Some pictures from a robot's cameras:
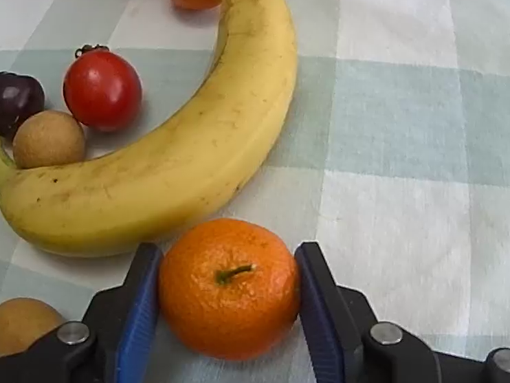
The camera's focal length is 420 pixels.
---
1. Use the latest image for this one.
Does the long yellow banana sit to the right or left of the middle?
left
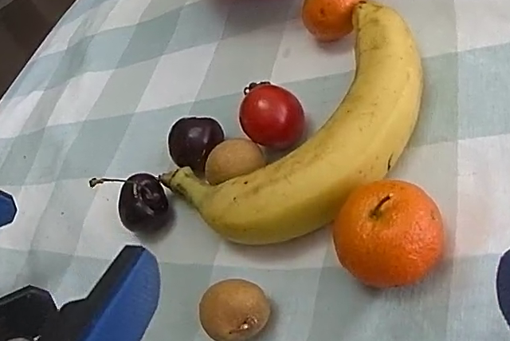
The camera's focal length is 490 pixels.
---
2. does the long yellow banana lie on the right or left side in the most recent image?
right
